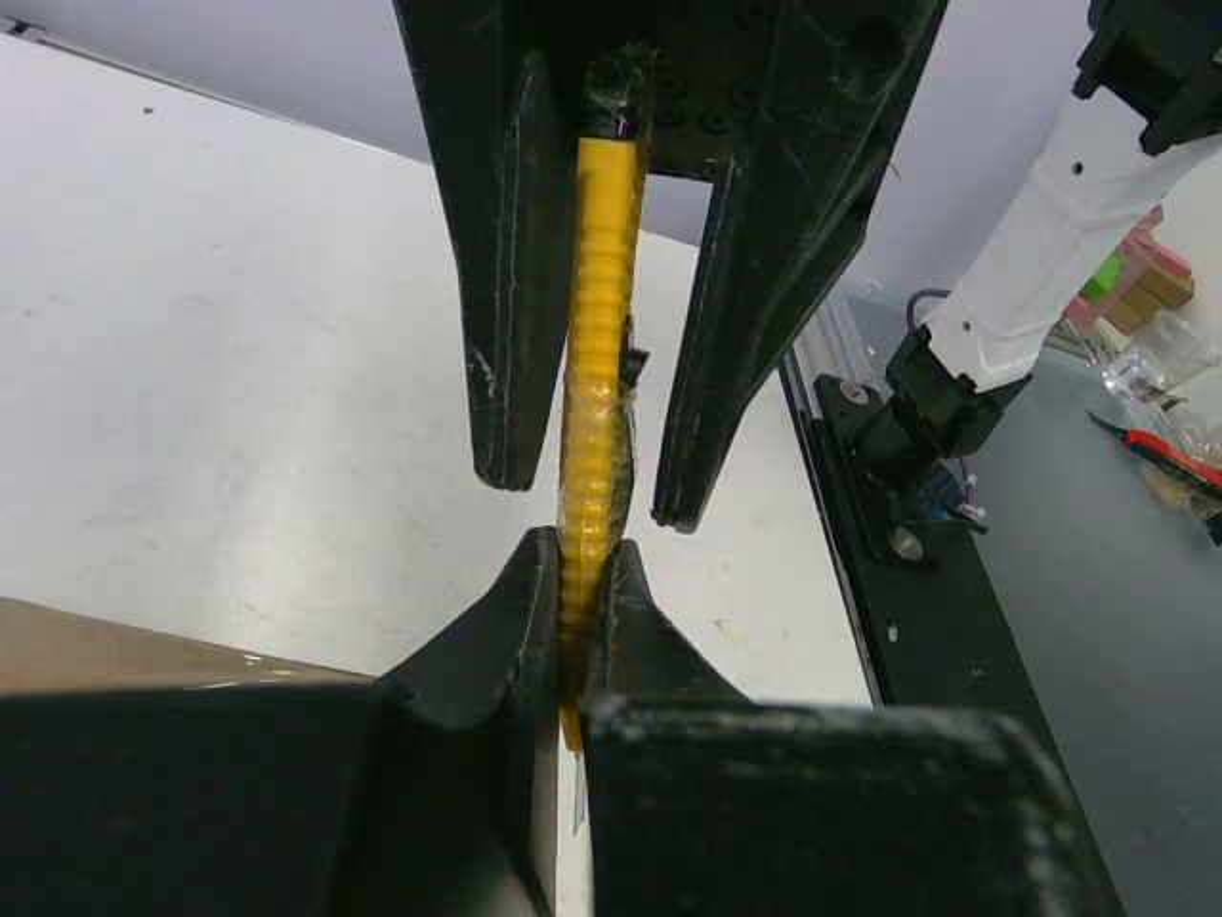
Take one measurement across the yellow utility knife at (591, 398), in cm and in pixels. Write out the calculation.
True size ≈ 1.1 cm
Opposite edges: (564, 397), (631, 401)
Apparent size = √((631 − 564)² + (401 − 397)²) = 67 px
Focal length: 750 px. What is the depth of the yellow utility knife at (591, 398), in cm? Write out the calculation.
Depth = focal length × true size ÷ apparent size = 750 × 1.1 ÷ 67 = 12.3 cm
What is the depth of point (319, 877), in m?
0.03
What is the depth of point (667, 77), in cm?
12.4
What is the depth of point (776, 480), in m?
0.59
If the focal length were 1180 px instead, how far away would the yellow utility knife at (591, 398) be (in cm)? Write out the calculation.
Depth = focal length × true size ÷ apparent size = 1180 × 1.1 ÷ 67 = 19.4 cm
